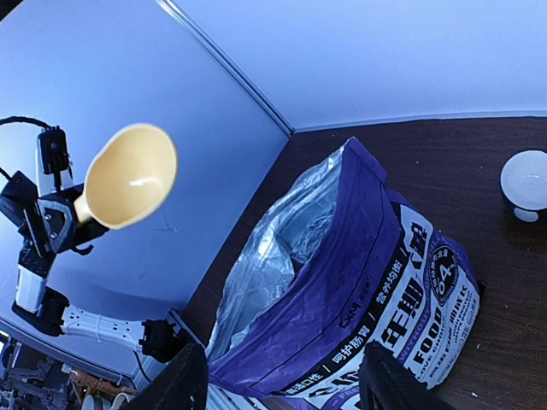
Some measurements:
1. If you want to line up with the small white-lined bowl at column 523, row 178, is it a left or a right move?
right
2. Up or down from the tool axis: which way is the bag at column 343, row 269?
down
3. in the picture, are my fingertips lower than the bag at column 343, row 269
yes
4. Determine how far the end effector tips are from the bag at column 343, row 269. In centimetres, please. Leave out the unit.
9.5
